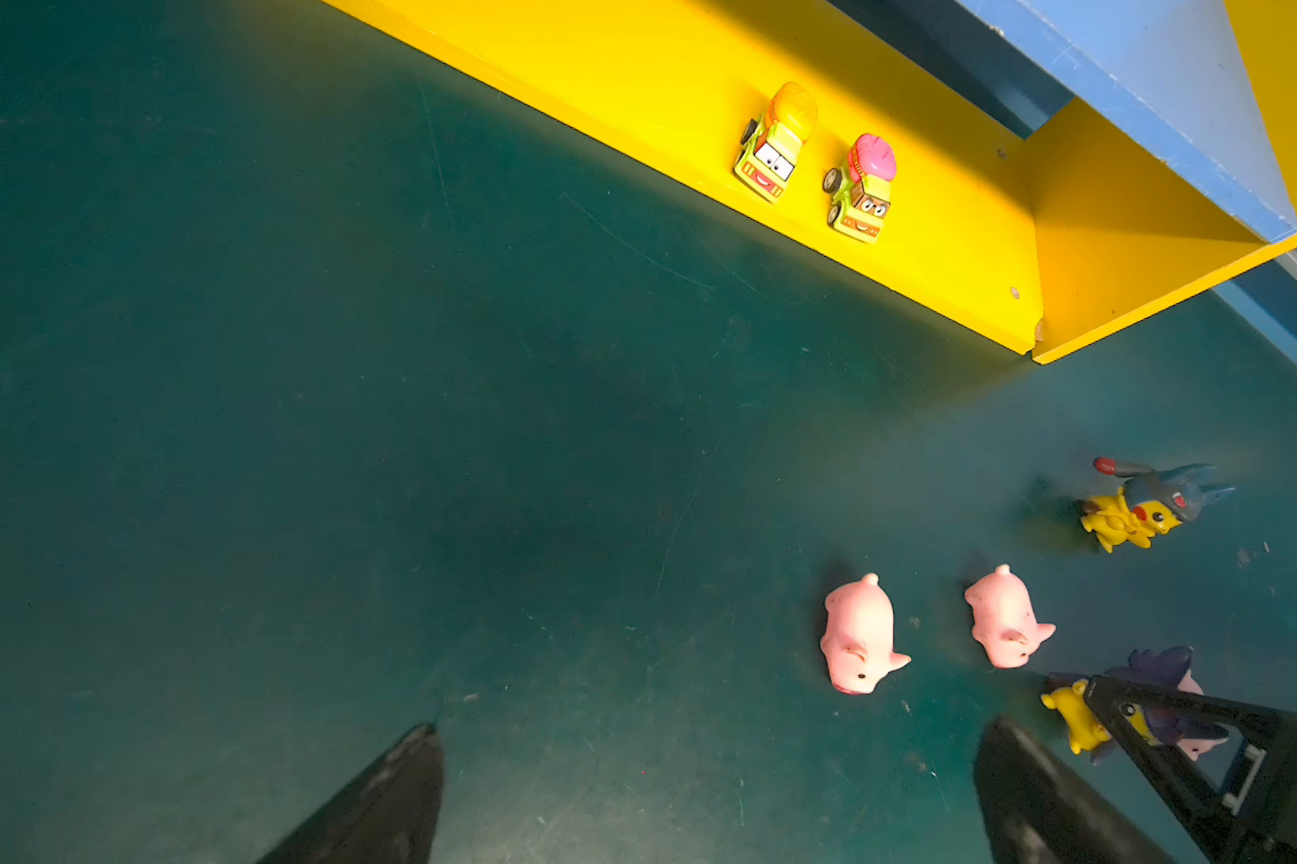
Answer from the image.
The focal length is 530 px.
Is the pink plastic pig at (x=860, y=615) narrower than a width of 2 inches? Yes.
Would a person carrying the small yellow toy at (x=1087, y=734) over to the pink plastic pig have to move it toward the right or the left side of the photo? left
